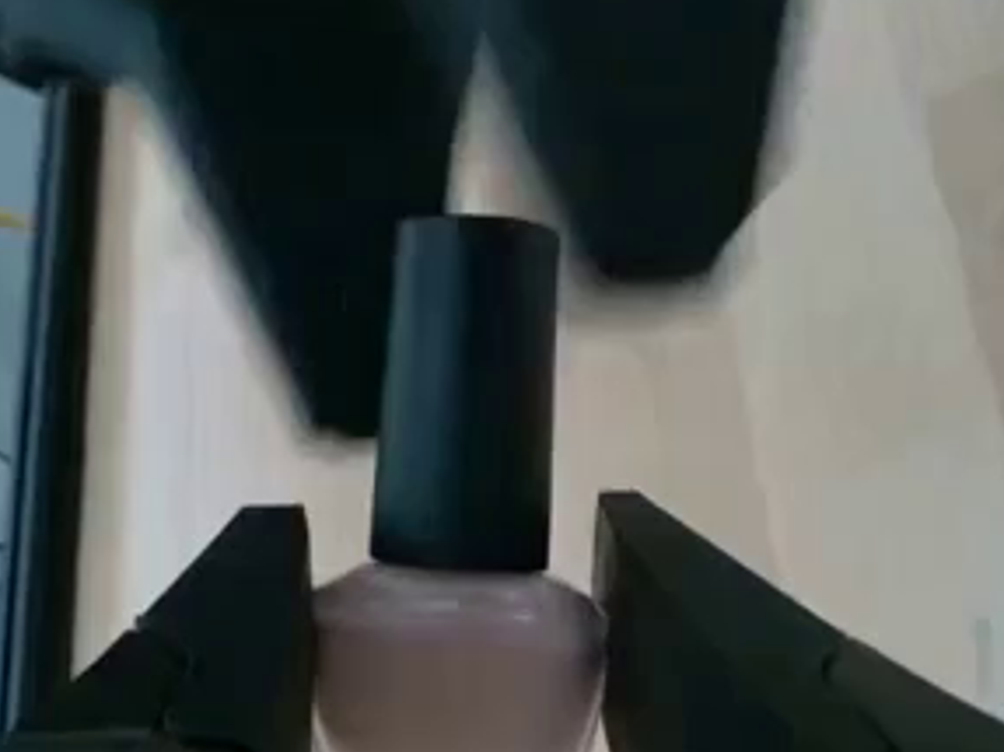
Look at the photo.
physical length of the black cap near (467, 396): 0.03m
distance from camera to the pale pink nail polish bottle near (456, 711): 0.09m
